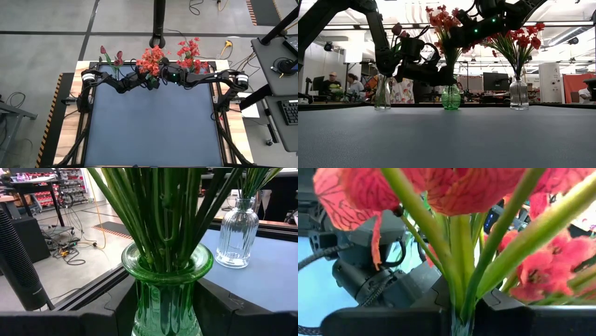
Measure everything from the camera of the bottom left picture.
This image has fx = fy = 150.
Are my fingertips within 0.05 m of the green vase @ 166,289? Yep.
